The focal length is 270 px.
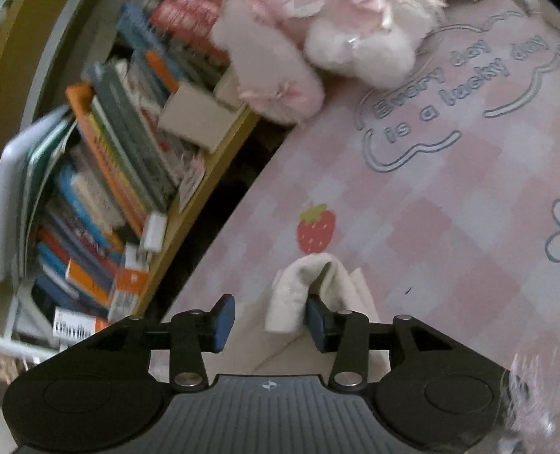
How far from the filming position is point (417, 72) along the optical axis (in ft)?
0.52

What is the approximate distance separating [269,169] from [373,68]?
0.475ft

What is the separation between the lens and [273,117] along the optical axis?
0.24 m

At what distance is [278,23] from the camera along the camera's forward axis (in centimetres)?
15.5

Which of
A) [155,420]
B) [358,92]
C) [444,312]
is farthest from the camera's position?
[358,92]

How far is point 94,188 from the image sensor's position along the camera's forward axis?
313mm

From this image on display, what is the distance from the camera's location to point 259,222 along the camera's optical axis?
0.836 ft

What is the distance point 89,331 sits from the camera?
0.39 meters

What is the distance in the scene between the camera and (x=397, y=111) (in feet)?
0.55

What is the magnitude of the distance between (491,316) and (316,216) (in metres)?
0.14

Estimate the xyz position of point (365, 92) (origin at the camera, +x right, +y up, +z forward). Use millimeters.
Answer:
(70, 110, 195)

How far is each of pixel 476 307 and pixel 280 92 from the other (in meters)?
0.21

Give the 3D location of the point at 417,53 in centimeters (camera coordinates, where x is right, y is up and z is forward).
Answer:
(10.9, 13.7, 16.1)

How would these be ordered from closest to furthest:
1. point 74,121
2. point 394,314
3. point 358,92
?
1. point 394,314
2. point 358,92
3. point 74,121

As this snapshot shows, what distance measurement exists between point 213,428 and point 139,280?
1.236ft

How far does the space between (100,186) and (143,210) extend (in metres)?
0.07

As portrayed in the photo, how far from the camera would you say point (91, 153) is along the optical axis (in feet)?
0.92

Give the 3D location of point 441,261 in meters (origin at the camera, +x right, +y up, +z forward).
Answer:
(0.084, -0.017, 0.123)

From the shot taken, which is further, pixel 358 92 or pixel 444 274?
pixel 358 92

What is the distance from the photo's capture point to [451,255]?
11.9 centimetres

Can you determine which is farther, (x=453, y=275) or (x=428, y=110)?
(x=428, y=110)

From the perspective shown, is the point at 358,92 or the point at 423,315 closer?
the point at 423,315

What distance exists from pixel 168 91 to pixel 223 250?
19.5cm
